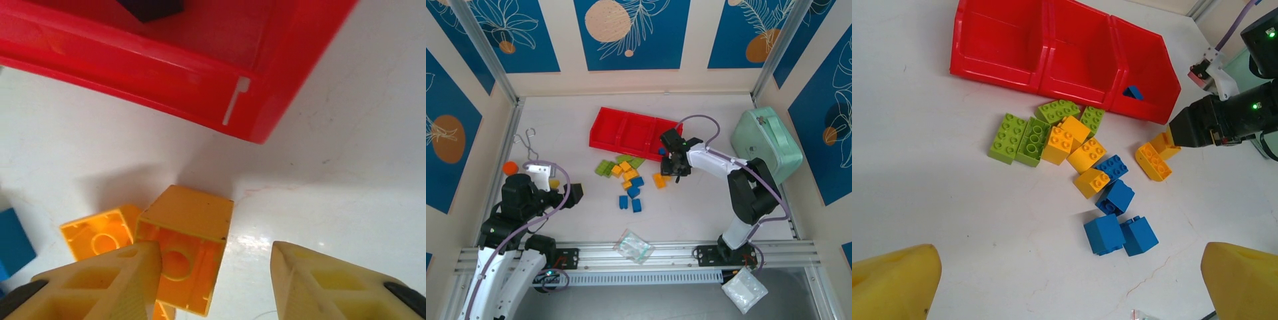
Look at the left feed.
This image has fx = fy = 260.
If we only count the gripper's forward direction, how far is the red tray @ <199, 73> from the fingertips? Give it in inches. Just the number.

0.4

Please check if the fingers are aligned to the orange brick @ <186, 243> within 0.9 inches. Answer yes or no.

Yes.

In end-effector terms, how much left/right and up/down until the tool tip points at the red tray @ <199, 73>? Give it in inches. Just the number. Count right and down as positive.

(-0.2, -2.4)

